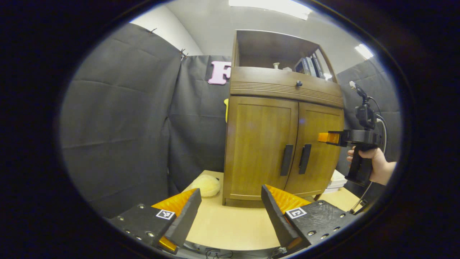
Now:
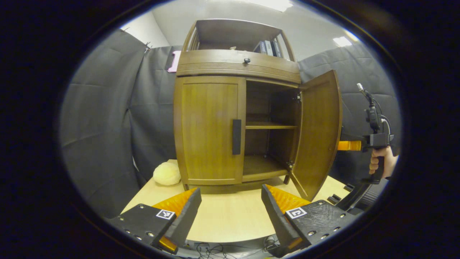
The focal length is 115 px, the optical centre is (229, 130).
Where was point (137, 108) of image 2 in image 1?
[176, 117]
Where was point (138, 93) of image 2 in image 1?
[178, 101]
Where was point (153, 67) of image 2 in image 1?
[193, 77]
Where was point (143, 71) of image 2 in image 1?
[182, 79]
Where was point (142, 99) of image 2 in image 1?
[182, 107]
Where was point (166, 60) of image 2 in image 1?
[205, 70]
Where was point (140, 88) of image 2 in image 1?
[180, 97]
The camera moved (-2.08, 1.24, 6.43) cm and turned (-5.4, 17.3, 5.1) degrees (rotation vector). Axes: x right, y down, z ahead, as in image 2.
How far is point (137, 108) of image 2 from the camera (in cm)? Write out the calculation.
Match in image 1: (176, 117)
Lens distortion: too large to triangulate
Depth by eye: about 67.3 cm
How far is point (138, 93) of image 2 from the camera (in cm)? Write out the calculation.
Match in image 1: (178, 101)
Lens distortion: too large to triangulate
Depth by eye: about 65.7 cm
